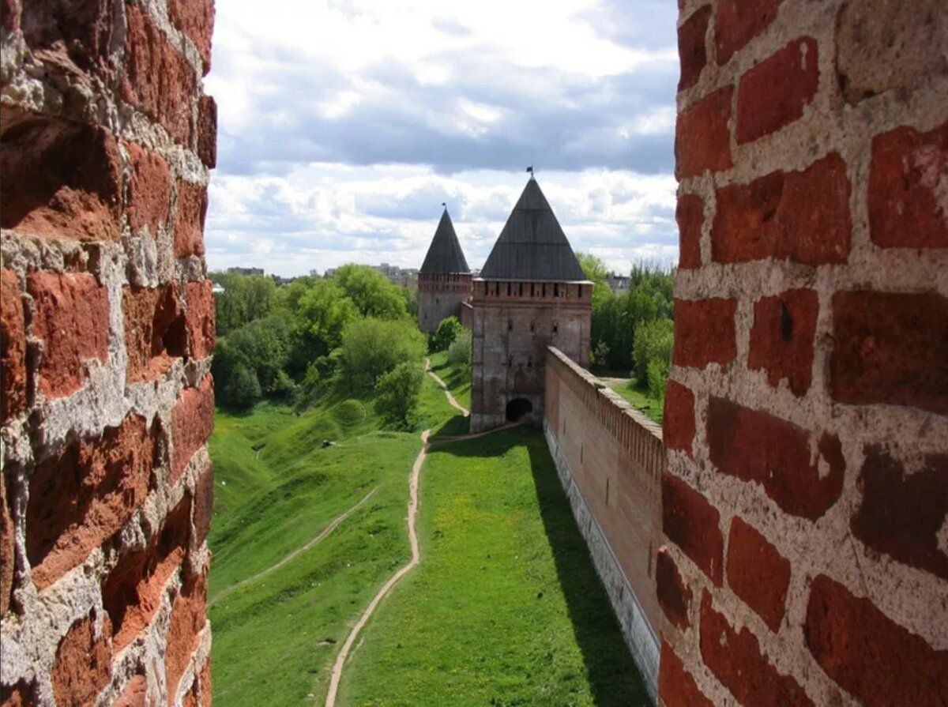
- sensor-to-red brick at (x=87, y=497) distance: 110.5cm.
